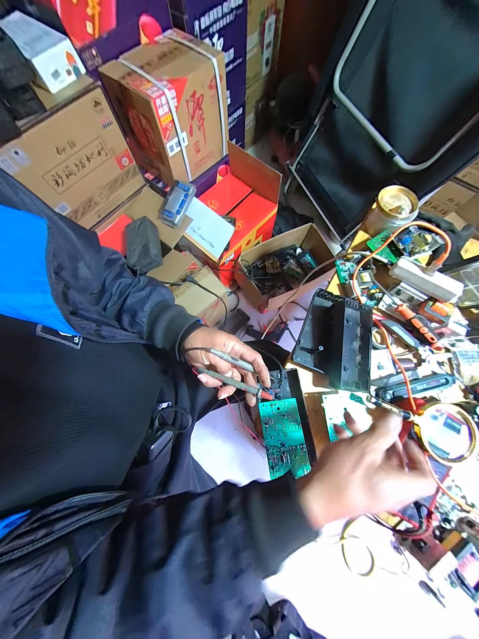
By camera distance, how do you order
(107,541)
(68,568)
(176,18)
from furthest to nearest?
1. (176,18)
2. (107,541)
3. (68,568)

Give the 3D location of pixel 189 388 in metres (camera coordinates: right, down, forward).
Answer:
(-0.122, 0.167, 0.497)

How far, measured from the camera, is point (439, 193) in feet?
3.025

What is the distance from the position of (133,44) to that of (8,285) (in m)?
0.892

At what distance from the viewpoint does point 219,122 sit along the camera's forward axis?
74.1 centimetres

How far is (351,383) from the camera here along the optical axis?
0.401m

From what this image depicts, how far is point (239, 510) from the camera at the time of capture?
21.7cm

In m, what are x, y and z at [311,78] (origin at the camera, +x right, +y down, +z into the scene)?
(0.303, -1.019, 0.866)

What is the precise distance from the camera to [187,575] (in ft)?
0.632

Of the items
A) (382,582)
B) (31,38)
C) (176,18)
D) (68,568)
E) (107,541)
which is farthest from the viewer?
(382,582)

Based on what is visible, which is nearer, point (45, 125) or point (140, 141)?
point (45, 125)

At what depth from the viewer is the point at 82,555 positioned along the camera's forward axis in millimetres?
197

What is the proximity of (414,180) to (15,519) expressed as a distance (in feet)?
3.283

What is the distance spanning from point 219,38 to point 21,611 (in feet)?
4.350

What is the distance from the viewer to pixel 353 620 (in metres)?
0.689

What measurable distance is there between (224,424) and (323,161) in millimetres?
1207

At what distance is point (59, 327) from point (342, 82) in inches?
45.65

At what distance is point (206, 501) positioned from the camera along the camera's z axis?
0.233 meters

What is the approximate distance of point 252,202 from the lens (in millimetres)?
909

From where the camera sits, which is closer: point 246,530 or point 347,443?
point 246,530

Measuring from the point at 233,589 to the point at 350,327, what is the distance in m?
0.399

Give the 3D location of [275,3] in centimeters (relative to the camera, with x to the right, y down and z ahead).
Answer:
(15.1, -130.6, 84.8)

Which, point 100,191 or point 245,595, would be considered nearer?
point 245,595
